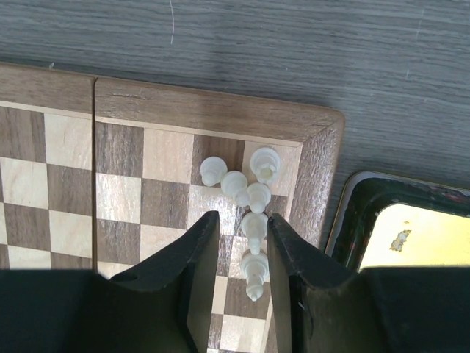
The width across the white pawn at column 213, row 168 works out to 15 millimeters.
